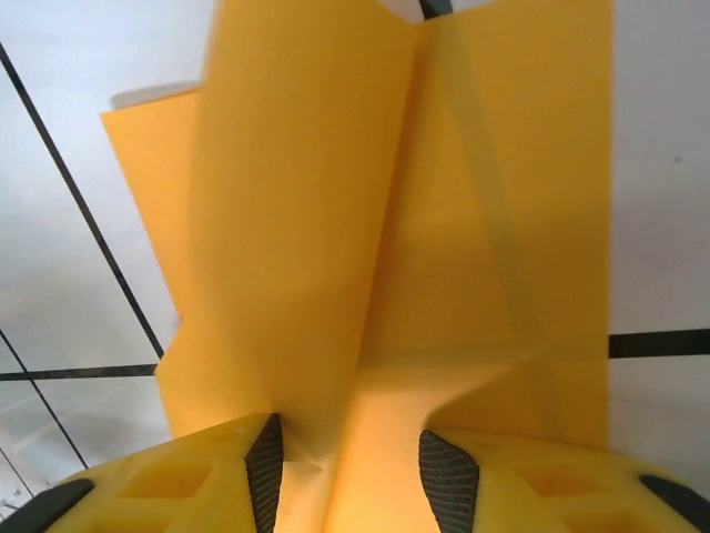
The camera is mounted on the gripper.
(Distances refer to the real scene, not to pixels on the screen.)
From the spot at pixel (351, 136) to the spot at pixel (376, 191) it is 9 millimetres.
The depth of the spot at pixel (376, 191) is 65 millimetres.
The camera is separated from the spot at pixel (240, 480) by 65 millimetres.
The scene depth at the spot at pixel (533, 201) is 57 millimetres.
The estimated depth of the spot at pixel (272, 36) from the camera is 64 millimetres.
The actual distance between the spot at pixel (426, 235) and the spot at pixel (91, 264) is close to 93 millimetres.
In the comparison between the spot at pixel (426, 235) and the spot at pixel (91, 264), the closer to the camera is the spot at pixel (426, 235).
